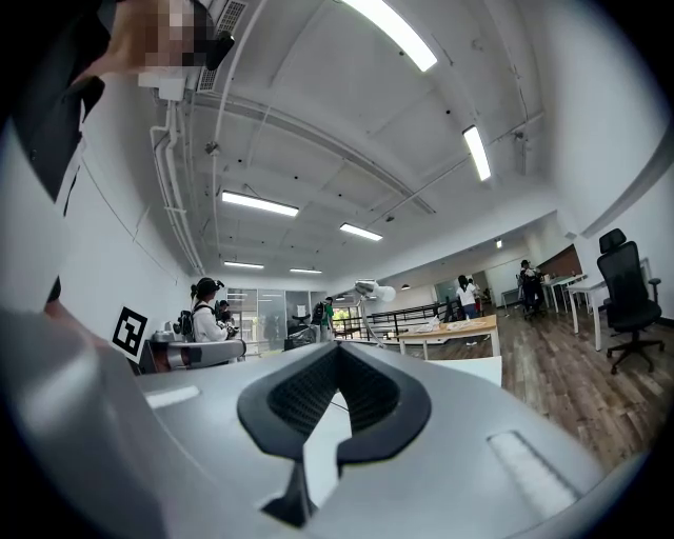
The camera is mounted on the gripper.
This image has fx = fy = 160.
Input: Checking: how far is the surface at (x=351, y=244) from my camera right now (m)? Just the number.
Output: 5.904
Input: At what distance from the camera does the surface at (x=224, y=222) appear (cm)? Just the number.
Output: 368.2
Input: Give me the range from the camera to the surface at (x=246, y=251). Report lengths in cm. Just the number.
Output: 527.9
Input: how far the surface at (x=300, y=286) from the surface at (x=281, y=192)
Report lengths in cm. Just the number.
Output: 369.0
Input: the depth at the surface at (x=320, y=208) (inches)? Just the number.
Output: 148.8
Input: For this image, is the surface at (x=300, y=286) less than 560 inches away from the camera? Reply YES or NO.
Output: YES.
